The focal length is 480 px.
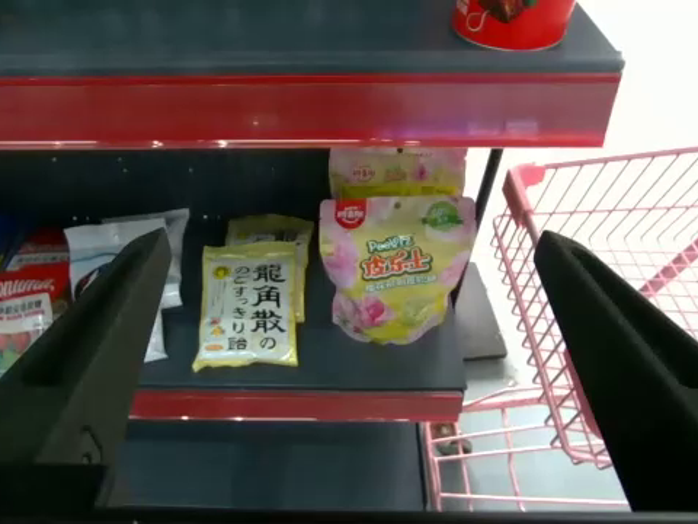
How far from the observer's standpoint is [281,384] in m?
0.596

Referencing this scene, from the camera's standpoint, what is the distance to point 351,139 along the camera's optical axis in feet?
0.938

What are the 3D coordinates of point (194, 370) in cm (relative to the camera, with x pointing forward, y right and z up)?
(59.2, -19.5, -13.7)

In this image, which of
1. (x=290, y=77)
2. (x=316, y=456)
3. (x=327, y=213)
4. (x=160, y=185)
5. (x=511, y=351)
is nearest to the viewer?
(x=290, y=77)

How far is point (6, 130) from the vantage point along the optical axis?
0.269m

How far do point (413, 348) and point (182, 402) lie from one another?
309mm

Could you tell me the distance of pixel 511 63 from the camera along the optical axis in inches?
11.14

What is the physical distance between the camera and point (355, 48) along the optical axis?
279mm

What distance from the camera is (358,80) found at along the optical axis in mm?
273

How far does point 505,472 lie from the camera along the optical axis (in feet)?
3.413

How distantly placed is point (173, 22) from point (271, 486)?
0.781 meters

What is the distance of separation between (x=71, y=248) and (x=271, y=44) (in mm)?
497

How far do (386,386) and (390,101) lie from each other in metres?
0.419

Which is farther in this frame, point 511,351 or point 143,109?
point 511,351

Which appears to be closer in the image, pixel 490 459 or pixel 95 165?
pixel 95 165

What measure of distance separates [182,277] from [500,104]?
0.518 m

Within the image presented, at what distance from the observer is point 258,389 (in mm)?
591

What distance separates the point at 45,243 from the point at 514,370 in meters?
1.013

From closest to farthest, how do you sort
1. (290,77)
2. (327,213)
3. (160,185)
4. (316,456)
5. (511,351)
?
(290,77)
(327,213)
(160,185)
(316,456)
(511,351)

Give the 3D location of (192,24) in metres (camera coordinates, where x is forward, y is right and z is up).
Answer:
(0.302, -0.101, 0.153)

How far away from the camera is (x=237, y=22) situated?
0.304 meters

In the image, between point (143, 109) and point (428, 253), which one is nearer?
point (143, 109)

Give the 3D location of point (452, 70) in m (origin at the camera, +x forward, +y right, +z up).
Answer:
(0.278, 0.059, 0.109)
